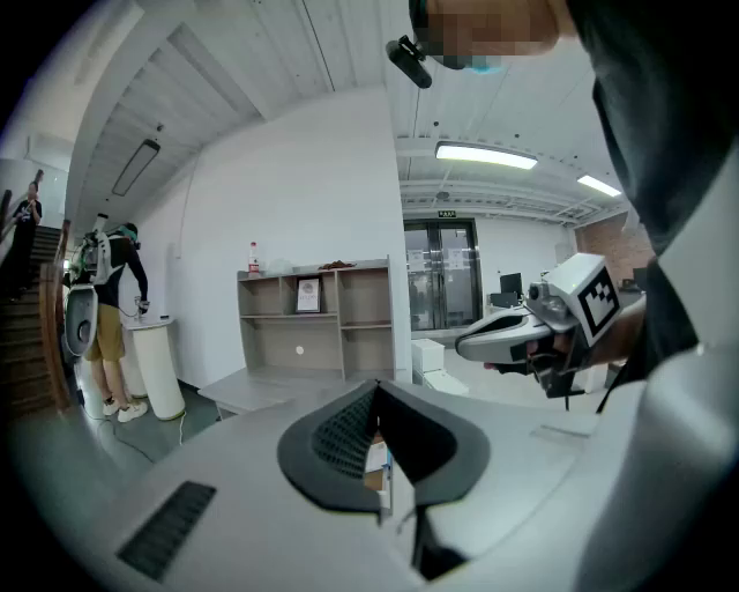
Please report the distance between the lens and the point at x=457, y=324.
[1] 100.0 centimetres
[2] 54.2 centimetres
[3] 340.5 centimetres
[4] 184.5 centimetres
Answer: 3
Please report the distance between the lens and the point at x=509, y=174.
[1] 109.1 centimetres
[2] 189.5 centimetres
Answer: 2
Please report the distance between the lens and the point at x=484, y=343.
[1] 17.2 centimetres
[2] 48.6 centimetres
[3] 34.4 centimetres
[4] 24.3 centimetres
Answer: 1
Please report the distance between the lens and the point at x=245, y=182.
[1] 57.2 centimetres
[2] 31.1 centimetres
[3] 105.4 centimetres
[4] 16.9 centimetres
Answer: 3
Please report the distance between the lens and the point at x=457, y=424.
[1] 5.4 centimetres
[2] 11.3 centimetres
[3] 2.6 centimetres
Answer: 1
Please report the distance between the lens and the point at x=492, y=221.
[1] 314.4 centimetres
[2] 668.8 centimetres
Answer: 1
